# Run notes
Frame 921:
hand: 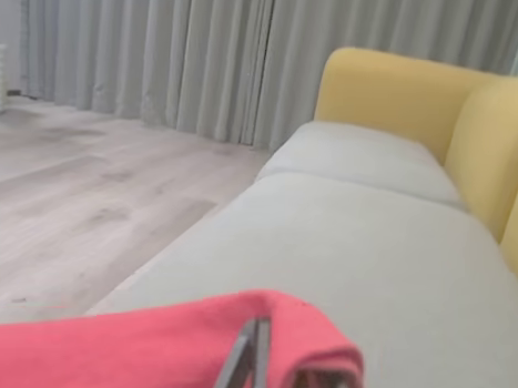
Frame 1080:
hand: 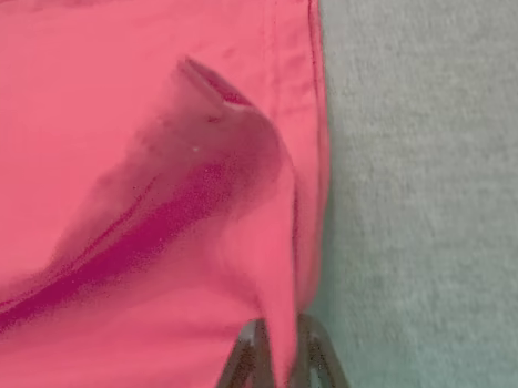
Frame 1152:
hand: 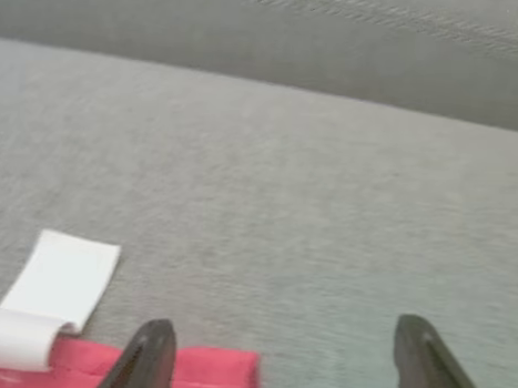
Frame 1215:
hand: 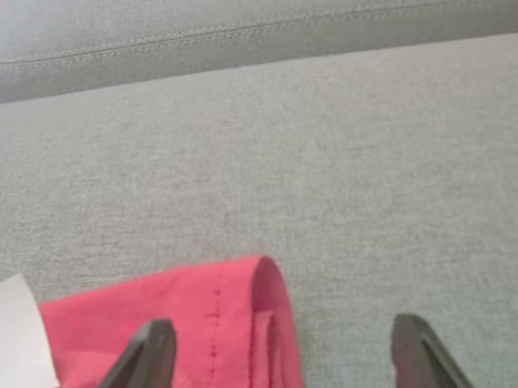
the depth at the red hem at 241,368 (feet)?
Approx. 0.5 feet
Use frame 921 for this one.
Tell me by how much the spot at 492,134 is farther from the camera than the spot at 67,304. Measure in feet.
Approx. 1.0 feet
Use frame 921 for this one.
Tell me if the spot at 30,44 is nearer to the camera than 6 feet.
Nope
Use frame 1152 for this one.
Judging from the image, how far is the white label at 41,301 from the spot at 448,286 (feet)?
Approx. 0.4 feet
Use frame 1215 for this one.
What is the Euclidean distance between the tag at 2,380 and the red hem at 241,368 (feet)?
Approx. 0.2 feet
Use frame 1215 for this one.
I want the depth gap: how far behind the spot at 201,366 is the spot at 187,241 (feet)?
Approx. 0.2 feet
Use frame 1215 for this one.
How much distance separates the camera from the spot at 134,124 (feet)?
Approx. 1.0 feet
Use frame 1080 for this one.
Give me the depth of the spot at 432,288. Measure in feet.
Approx. 0.5 feet
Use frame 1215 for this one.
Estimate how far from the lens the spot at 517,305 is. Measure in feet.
Approx. 0.6 feet
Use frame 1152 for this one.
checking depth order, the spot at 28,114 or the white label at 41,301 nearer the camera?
The white label at 41,301
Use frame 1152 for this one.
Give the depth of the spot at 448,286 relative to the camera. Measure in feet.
Approx. 0.6 feet
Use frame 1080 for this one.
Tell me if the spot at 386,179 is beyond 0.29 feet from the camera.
Yep
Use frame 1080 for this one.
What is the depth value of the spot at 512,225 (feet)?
Approx. 0.5 feet
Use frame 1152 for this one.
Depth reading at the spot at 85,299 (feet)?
Approx. 0.5 feet
